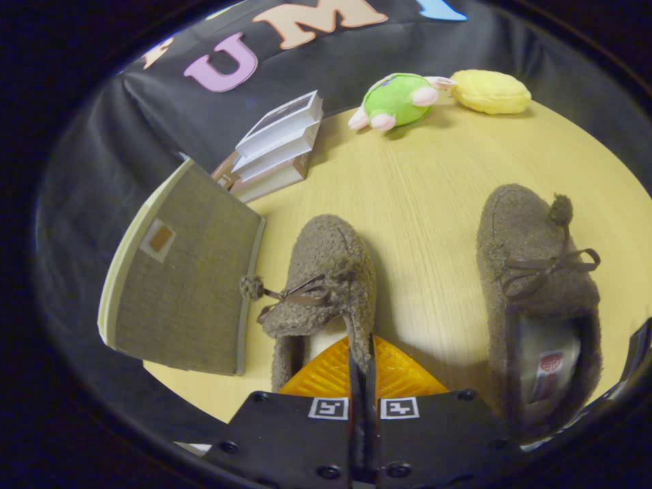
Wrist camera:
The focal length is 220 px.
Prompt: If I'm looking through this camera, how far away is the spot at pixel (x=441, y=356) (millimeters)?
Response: It's roughly 145 millimeters from the lens.

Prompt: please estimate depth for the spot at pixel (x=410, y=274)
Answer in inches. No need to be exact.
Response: Roughly 8 inches.

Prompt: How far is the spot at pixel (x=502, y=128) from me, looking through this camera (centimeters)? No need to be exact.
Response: It's roughly 23 centimeters from the lens.

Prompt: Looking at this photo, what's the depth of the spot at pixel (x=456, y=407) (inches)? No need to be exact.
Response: Around 2 inches.

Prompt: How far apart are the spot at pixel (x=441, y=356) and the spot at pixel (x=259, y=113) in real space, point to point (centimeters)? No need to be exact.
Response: The distance is about 99 centimeters.

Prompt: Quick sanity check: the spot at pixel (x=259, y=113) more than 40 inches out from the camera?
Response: no

